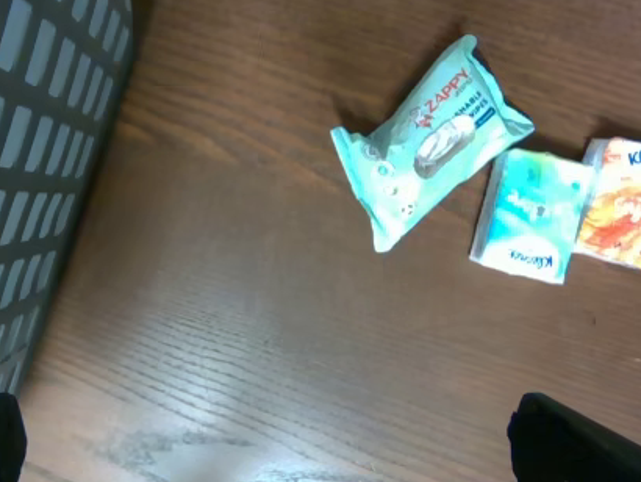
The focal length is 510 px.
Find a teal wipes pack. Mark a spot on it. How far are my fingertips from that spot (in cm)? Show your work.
Where the fingertips would meet: at (257, 423), depth ≈ 9.5 cm
Teal wipes pack: at (454, 125), depth ≈ 29.6 cm
Ahead = object depth − fingertip depth = 29.6 − 9.5 = 20.1 cm
Right of the fingertips ≈ 11.3 cm
Down from the fingertips ≈ -10.3 cm
Total distance = √(ahead² + right² + down²) = √(20.1² + 11.3² + (-10.3)²) = 25.3 cm
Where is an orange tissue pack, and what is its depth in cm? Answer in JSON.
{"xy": [638, 194], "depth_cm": 29.7}
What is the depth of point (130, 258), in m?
0.353
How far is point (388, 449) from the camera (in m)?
0.344
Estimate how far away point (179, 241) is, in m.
0.350
